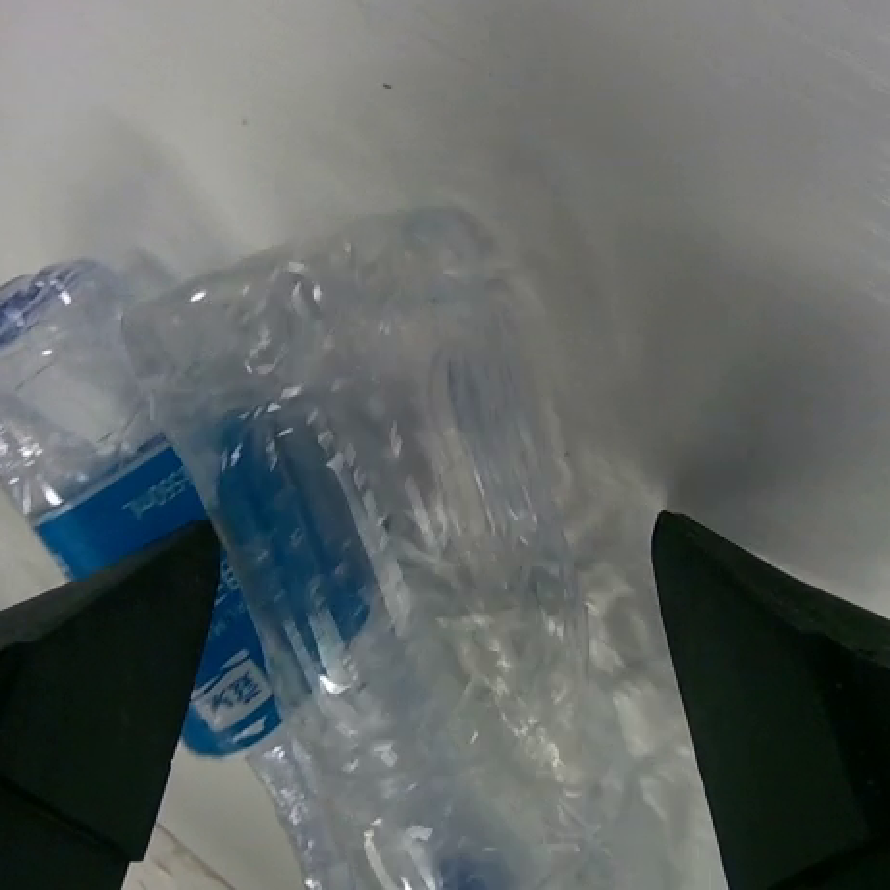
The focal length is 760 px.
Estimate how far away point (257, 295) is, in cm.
17.1
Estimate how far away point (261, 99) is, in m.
0.163
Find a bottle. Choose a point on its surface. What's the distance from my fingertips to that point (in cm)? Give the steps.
Where the fingertips would meet: pixel (435, 531), depth ≈ 14.9 cm
Bottle: pixel (336, 380), depth ≈ 16.9 cm
Forward = object depth - fingertip depth = 16.9 - 14.9 = 2.0 cm
Right of the fingertips ≈ -2.3 cm
Down from the fingertips ≈ -3.1 cm
Total distance = √(forward² + right² + down²) = √(2.0² + (-2.3)² + (-3.1)²) = 4.3 cm
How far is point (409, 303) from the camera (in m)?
0.164
